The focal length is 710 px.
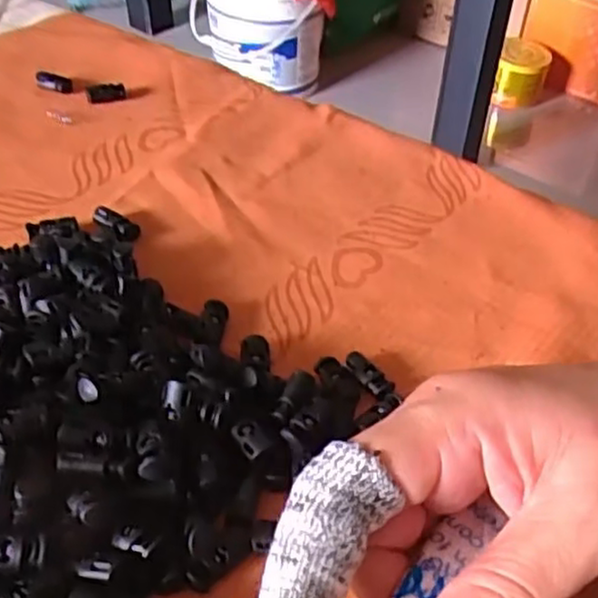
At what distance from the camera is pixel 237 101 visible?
53.9cm

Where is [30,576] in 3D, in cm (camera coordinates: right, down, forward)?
(-9.0, 9.4, 23.8)

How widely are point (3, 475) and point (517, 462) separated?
0.597ft

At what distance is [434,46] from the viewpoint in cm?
184.9

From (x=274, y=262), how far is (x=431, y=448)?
0.25m

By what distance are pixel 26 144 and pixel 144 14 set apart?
52.77 inches

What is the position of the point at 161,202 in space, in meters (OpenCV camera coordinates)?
(-0.082, -0.057, 0.446)

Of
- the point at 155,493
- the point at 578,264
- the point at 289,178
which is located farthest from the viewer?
the point at 289,178

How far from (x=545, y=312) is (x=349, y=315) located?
0.353 ft

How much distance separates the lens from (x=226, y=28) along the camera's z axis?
1.45m

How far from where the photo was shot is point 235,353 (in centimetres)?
35.3

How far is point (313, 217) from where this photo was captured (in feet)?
1.44

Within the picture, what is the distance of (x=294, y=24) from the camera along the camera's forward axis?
58.26 inches

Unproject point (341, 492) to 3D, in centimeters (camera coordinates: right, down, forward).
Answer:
(1.0, 4.4, 15.9)

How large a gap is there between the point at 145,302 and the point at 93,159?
6.45 inches

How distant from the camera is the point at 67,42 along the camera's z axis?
1.945 ft

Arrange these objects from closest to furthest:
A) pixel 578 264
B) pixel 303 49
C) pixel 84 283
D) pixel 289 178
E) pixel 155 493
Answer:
pixel 155 493 < pixel 84 283 < pixel 578 264 < pixel 289 178 < pixel 303 49

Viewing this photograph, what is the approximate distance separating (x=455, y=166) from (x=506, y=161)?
133.2cm

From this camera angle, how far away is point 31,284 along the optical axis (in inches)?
13.58

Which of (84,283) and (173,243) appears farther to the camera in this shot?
(173,243)

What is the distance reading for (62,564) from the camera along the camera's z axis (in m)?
0.24

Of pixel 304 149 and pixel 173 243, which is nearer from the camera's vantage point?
pixel 173 243
